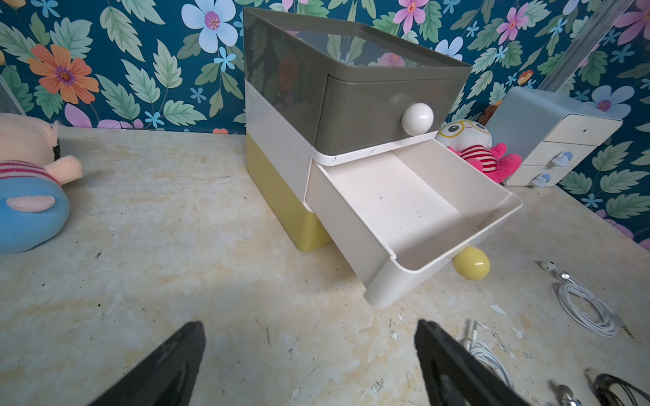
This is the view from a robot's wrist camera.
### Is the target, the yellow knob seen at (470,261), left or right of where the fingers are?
right

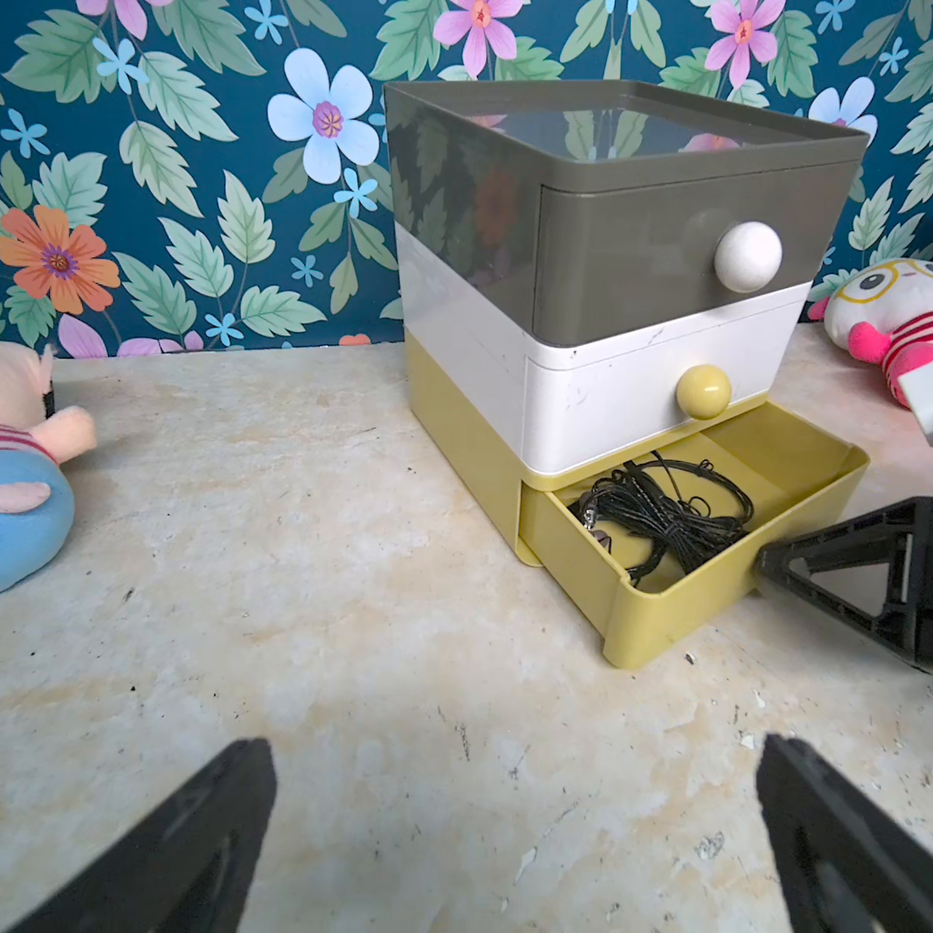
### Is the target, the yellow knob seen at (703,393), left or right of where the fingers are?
right

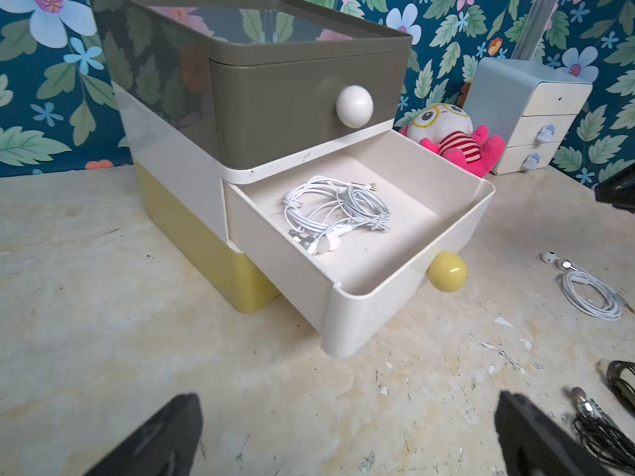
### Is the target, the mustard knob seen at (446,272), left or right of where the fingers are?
right

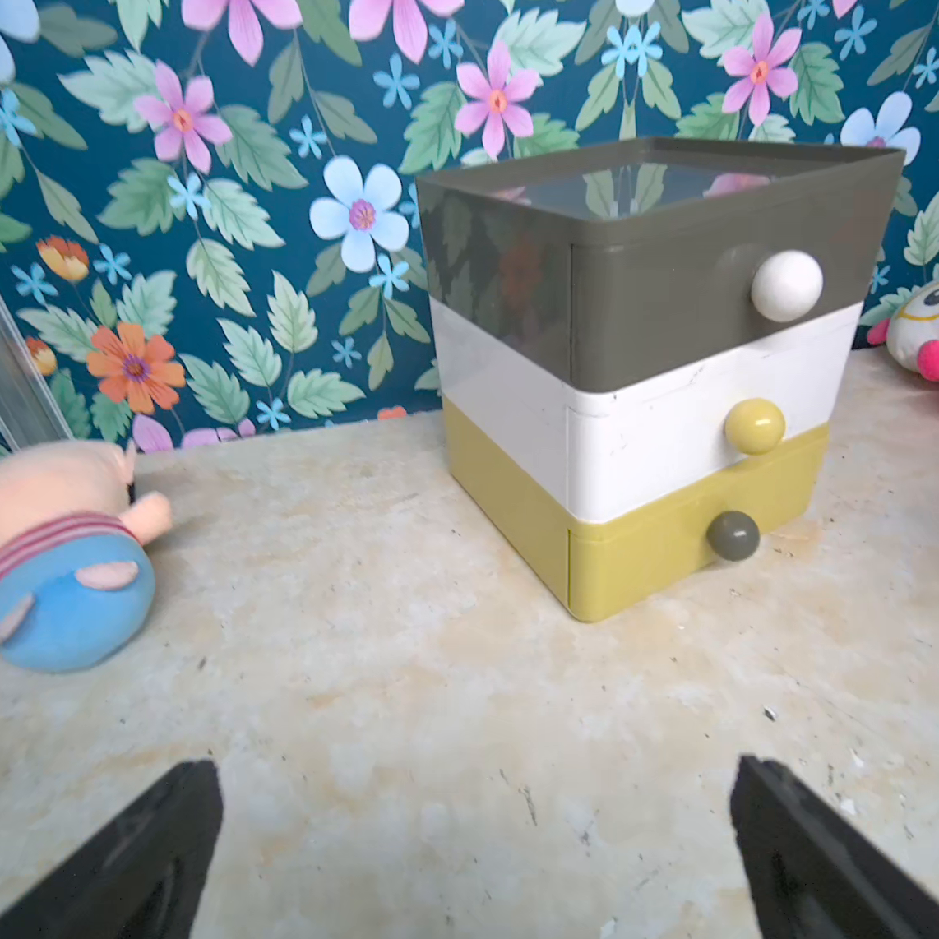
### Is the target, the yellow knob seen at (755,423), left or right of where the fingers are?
right

